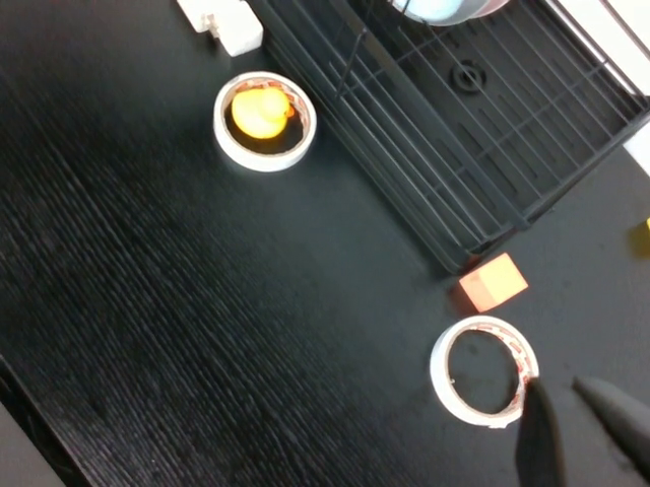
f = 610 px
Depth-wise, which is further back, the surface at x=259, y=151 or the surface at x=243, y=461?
surface at x=259, y=151

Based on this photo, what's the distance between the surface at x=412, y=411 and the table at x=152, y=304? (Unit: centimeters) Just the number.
23.8

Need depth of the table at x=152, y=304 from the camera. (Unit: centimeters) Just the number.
50.8

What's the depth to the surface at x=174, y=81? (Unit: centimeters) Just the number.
56.7

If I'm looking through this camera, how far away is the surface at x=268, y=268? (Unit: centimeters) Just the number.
53.9

